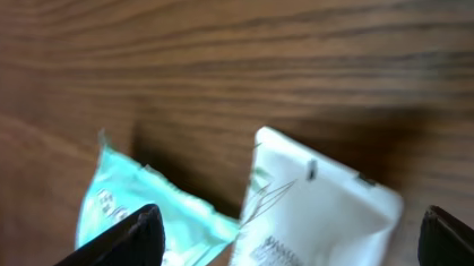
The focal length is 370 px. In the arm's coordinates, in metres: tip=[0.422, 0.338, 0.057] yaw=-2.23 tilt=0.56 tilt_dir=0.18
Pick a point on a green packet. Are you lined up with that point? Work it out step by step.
Green packet: at (128, 185)
Spot straight below the gripper: (336, 182)
Offset right in the image ≈ -0.103 m
Offset up in the image ≈ -0.016 m
Image right, in the arm's axes = (cos(yaw), sin(yaw)) = (cos(-2.23), sin(-2.23)) = (-0.612, -0.790)
Image up, in the arm's axes = (-sin(yaw), cos(yaw)) = (0.790, -0.612)
Move = offset right * image right + offset up * image up = -0.103 * (-0.612, -0.790) + (-0.016) * (0.790, -0.612) = (0.050, 0.091) m
Target = tip + move = (0.422, 0.338) + (0.050, 0.091) = (0.472, 0.429) m
Length of the move = sqrt(0.050^2 + 0.091^2) = 0.104 m
Lined up (within 0.02 m)? 0.104 >= 0.02, so no
